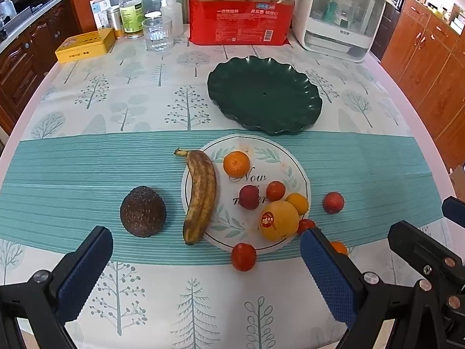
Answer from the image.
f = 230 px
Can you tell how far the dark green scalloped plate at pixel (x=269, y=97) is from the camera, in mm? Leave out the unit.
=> 441
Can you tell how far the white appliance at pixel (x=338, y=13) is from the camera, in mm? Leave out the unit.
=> 453
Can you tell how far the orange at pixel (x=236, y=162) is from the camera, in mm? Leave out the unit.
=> 327
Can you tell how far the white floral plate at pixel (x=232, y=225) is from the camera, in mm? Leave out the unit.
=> 309
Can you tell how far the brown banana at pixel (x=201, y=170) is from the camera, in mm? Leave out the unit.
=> 319
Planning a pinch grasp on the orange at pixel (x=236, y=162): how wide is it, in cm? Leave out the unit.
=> 4.0
